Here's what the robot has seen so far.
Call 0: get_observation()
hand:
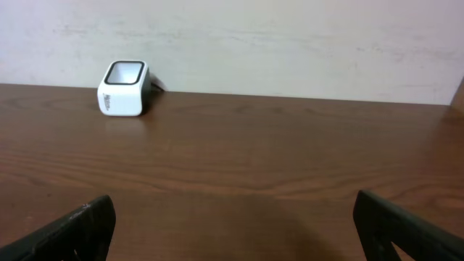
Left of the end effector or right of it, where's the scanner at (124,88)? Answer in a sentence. The answer is left.
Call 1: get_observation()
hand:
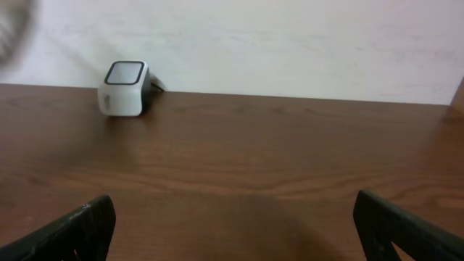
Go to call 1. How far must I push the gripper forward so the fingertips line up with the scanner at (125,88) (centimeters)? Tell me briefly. Close to 38.3 cm.
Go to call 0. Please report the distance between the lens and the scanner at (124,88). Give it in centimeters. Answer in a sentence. The depth is 46.4 cm.
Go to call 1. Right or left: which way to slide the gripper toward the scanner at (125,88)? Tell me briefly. Left, that's it.
